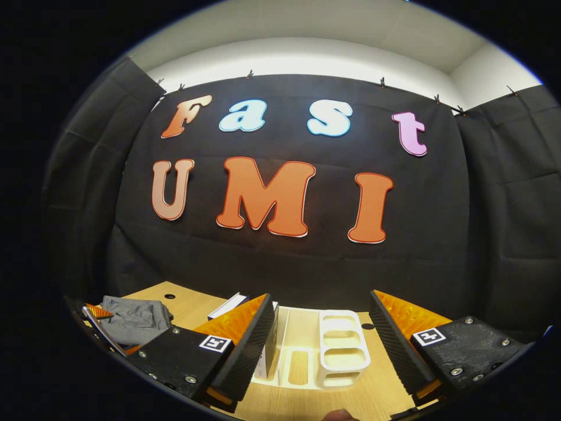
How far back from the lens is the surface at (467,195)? 53.4 cm
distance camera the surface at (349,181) 63.5 cm
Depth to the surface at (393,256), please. 60.8 cm
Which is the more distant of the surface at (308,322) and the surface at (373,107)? the surface at (373,107)
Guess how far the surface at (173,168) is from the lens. 75.7 cm
